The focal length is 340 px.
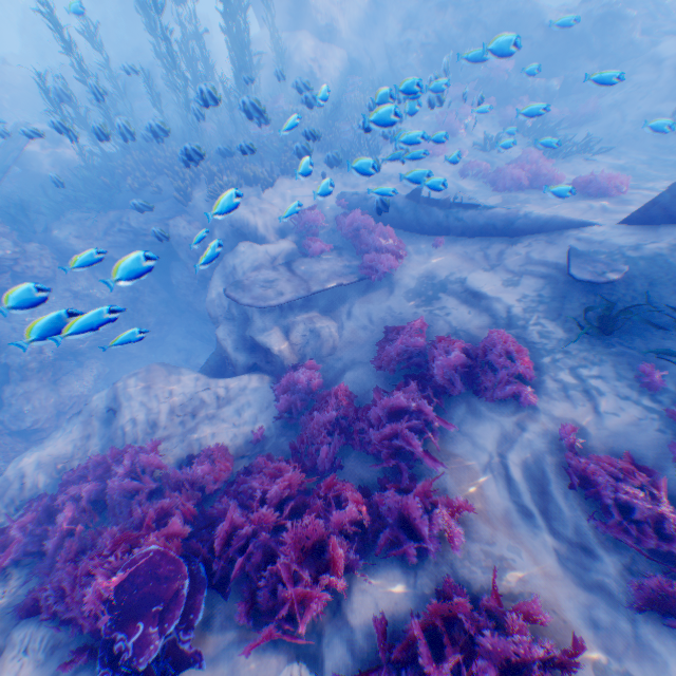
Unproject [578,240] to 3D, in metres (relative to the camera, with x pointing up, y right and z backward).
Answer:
(2.28, 5.61, -7.89)

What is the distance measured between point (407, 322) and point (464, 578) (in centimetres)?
492

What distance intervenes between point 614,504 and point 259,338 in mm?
7691

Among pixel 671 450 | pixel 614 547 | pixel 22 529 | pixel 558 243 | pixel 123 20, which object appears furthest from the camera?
pixel 123 20

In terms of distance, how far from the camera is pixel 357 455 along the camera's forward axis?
6.00 metres

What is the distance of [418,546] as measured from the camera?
4.43 m

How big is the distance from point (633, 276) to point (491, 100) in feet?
46.4

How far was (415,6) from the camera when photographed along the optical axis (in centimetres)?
1820

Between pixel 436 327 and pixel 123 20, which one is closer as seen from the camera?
pixel 436 327

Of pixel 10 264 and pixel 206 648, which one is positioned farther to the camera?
pixel 10 264

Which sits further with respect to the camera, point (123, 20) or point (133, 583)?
point (123, 20)

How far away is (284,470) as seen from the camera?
581 centimetres

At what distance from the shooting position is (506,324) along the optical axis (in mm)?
6805

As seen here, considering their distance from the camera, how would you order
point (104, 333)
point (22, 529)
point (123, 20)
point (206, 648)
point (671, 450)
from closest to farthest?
point (206, 648) → point (671, 450) → point (22, 529) → point (104, 333) → point (123, 20)

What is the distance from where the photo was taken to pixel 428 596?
411cm

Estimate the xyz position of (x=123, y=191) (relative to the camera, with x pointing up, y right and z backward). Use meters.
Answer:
(5.97, -8.78, -13.80)

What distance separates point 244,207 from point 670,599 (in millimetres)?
13392

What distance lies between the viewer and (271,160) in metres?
14.3

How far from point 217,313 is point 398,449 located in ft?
25.3

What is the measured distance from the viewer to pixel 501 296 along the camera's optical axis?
24.3 feet

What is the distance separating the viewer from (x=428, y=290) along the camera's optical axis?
8.54 m

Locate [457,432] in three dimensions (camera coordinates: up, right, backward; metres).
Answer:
(-1.56, 1.97, -5.57)

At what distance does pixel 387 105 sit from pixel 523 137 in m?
11.2
